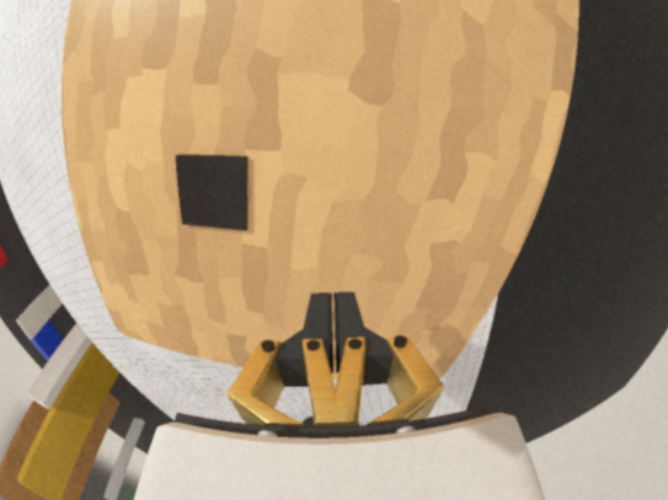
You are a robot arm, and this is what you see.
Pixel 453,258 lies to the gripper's right.
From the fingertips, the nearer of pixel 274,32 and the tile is the tile.
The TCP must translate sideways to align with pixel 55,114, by 25.0 cm left.
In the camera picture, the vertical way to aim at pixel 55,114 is up.
